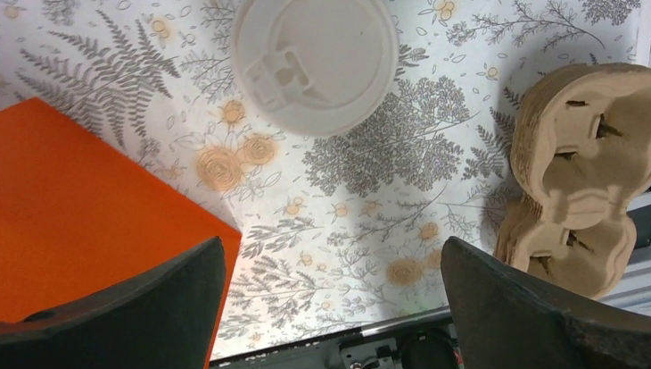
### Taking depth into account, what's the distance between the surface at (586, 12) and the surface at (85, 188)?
About 406 millimetres apart.

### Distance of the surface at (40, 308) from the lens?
It's roughly 207 millimetres from the lens.

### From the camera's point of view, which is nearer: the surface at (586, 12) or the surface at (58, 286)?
It looks like the surface at (58, 286) is nearer.

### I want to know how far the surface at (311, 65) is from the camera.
Roughly 201 millimetres.

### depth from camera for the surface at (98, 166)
Roughly 312 millimetres.

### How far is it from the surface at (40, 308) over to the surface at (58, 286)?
~16 millimetres

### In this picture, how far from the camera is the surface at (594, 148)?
The surface at (594, 148) sits about 320 millimetres away.

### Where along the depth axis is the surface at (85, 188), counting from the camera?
284 millimetres or so.

